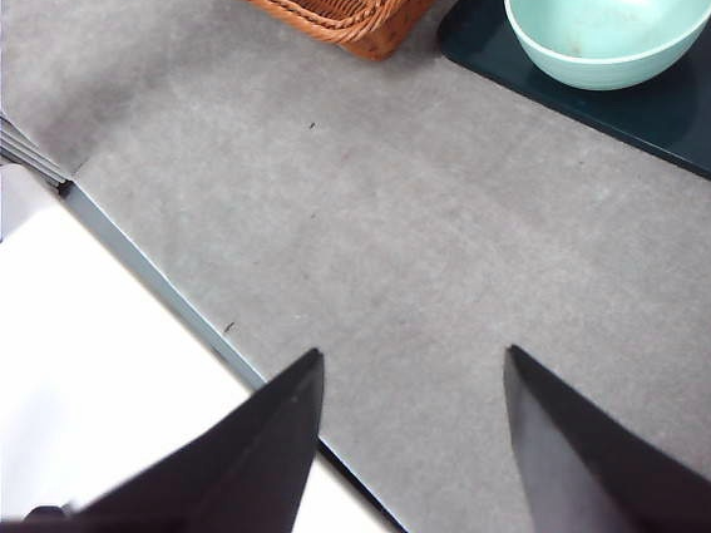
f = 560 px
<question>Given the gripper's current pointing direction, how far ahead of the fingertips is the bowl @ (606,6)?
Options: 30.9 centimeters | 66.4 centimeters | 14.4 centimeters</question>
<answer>30.9 centimeters</answer>
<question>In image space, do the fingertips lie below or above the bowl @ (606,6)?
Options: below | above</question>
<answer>below</answer>
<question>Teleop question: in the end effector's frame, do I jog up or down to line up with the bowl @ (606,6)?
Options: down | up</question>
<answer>up</answer>
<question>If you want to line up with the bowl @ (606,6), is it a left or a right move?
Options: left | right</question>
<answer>right</answer>
